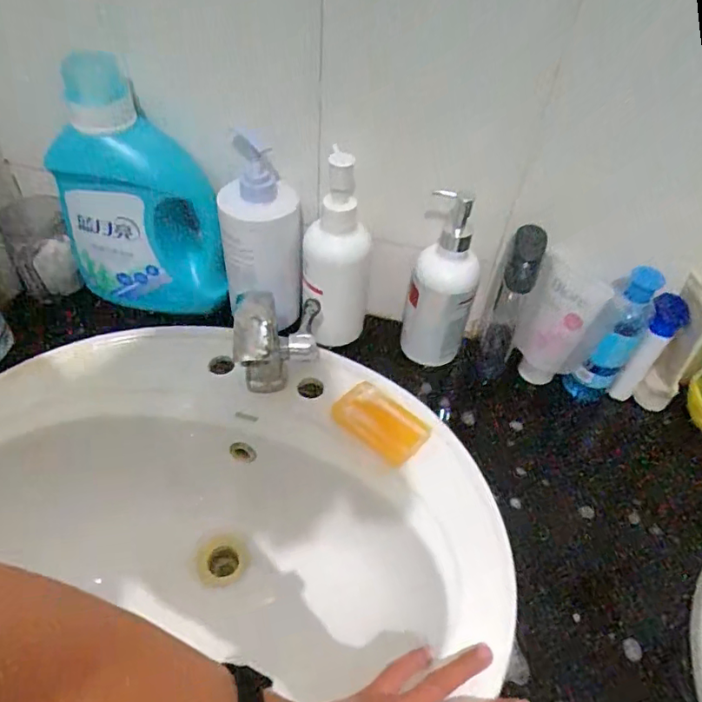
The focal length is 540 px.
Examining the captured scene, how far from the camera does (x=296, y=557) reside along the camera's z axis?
585mm

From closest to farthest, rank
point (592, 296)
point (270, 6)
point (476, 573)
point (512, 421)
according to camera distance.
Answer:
1. point (270, 6)
2. point (476, 573)
3. point (592, 296)
4. point (512, 421)

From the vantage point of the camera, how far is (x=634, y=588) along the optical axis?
472mm

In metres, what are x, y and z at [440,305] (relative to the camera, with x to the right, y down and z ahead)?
(0.092, -0.047, 0.560)

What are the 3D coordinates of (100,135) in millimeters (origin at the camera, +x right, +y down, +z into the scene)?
(-245, -210, 531)

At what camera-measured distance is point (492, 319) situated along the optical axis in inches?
24.25

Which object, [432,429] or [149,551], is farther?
[149,551]

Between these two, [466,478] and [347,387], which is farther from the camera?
[347,387]

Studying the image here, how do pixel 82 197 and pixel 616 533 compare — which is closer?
pixel 616 533

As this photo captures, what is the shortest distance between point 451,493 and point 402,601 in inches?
4.41

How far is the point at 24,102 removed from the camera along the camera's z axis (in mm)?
625

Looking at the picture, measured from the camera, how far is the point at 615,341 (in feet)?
1.747

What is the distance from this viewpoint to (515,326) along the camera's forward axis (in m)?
0.604

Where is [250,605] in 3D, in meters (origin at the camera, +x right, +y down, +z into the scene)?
(-0.108, 0.273, 0.582)

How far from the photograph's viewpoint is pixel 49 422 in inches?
22.22

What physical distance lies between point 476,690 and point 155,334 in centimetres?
46.0

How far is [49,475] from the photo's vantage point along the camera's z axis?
56.9 cm

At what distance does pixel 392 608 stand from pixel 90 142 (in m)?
0.538

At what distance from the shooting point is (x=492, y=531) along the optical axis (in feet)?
1.585

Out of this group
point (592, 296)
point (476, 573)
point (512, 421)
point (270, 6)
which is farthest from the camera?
point (512, 421)

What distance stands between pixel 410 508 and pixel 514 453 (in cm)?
12.8

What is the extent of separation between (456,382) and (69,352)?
1.404 feet

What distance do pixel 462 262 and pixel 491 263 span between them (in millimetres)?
66
